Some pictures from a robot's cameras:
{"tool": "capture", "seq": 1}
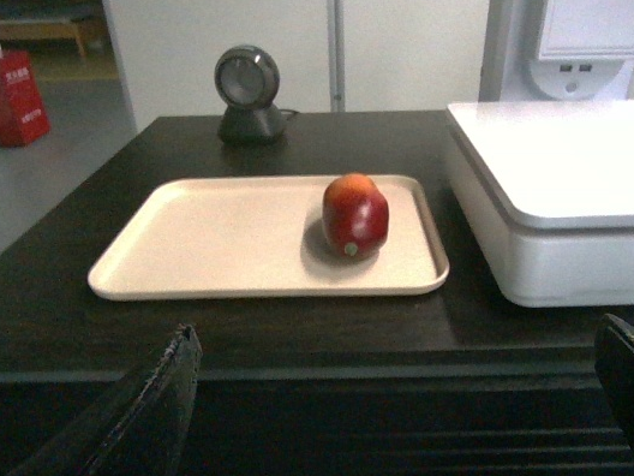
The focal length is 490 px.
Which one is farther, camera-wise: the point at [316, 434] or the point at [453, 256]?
The point at [453, 256], it's more distant.
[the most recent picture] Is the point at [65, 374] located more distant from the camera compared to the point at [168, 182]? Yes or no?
No
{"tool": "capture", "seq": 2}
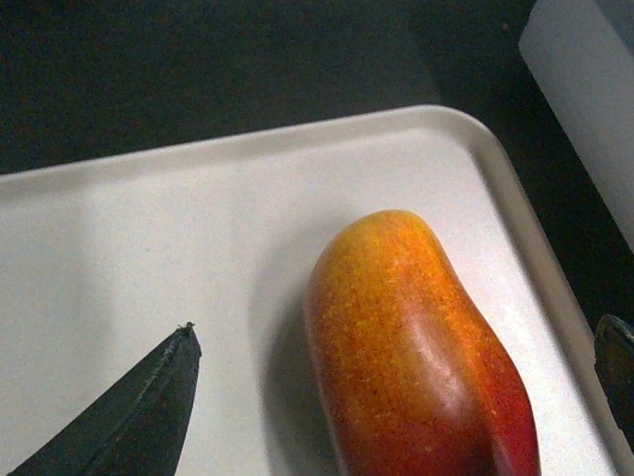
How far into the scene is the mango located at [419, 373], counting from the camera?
Around 4.8in.
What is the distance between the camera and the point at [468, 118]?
Close to 8.9in.
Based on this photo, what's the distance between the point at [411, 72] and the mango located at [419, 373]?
Straight line: 7.2in.
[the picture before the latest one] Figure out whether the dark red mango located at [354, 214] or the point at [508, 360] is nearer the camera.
That's the point at [508, 360].
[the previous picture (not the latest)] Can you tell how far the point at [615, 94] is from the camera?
It's about 23.9in away.
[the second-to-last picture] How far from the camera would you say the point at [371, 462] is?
14.5in from the camera.
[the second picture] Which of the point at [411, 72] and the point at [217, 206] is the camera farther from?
The point at [411, 72] is farther.
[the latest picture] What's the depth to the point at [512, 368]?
Depth: 5.7in.
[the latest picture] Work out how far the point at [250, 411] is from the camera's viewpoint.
Roughly 7.0in from the viewpoint.
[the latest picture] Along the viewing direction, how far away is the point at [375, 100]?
That's 9.6in.
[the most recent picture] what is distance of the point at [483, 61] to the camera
10.2in.
